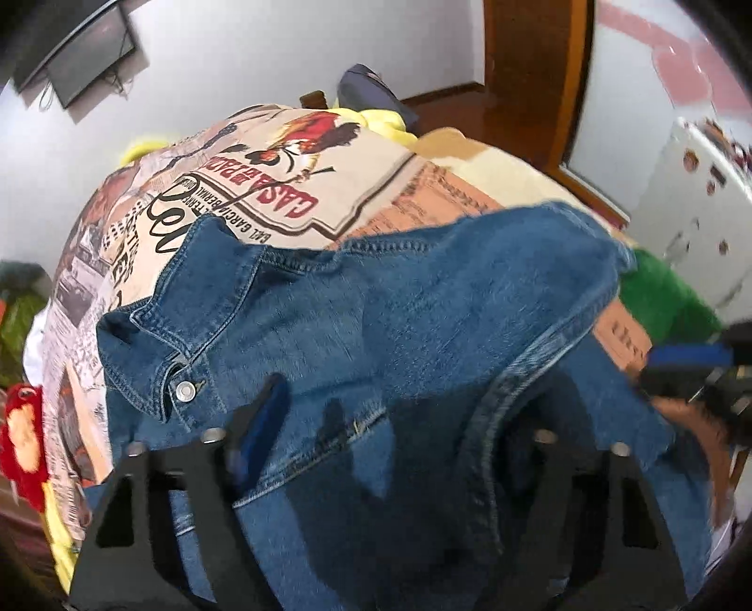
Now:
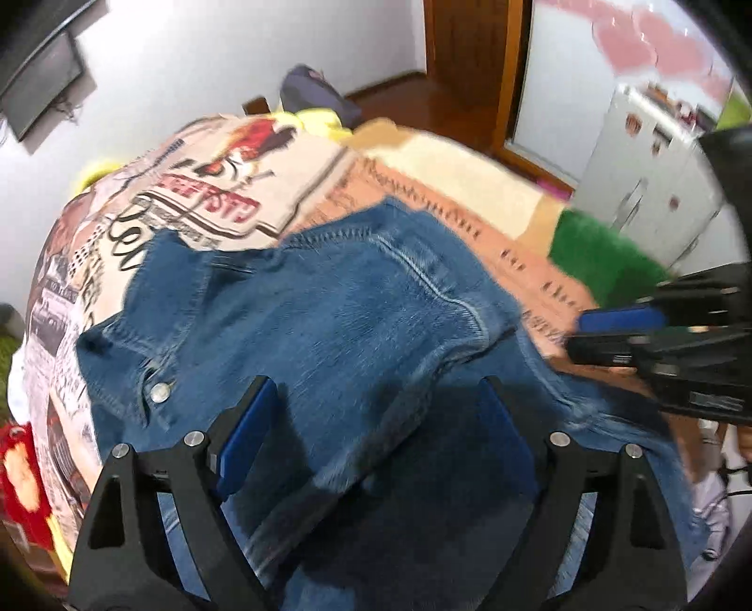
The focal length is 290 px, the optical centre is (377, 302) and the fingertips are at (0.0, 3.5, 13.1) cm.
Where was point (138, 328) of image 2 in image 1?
[169, 317]
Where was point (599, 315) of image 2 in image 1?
[671, 351]
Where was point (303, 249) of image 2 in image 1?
[366, 256]
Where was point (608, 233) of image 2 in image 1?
[671, 277]
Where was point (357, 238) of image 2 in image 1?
[428, 253]
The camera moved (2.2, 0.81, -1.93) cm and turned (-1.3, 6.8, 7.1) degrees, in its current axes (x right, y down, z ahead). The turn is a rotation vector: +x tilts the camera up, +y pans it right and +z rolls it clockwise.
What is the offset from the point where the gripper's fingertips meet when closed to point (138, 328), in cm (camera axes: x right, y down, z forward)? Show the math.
Match in image 1: (169, 317)
Lens distortion: too large to triangulate
Estimated depth ≈ 19.4 cm
Right of the camera ≈ -21.5 cm
Down from the camera ≈ 2.3 cm
Offset = (right, down, depth) - fingertips = (-21.5, 2.3, 19.4) - (0.0, 3.5, 13.1) = (-21.5, -1.2, 6.3) cm
Between the fingers? no
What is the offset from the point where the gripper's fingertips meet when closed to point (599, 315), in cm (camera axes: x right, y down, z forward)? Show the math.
Match in image 1: (671, 351)
Lens distortion: too large to triangulate
Estimated depth ≈ 13.5 cm
Right of the camera ≈ 13.2 cm
Down from the camera ≈ 0.7 cm
Offset = (right, down, depth) - fingertips = (13.2, 0.7, 13.5) - (0.0, 3.5, 13.1) = (13.2, -2.8, 0.4) cm
Between the fingers? no
